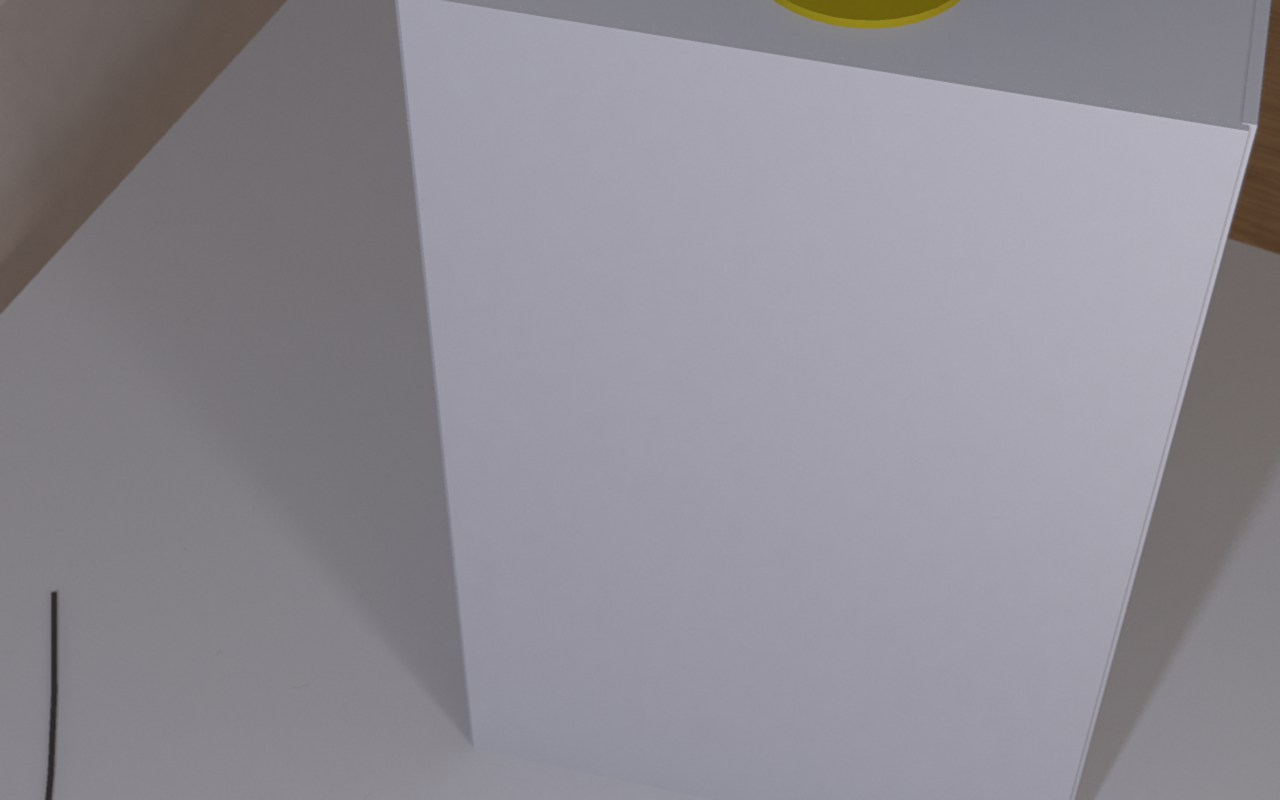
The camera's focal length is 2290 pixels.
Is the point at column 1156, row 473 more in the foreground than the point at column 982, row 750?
yes
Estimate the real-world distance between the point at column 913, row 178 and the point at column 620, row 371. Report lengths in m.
Between the point at column 913, row 178 and the point at column 620, row 371, the distance is 0.189 metres.
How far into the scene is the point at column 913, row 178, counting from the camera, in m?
The photo places the point at column 913, row 178 at a depth of 0.898 metres.
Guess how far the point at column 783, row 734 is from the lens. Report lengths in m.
As far as I can tell, the point at column 783, row 734 is 1.213 metres from the camera.
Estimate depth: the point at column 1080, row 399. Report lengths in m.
The scene depth at the point at column 1080, row 399 is 0.967 metres.
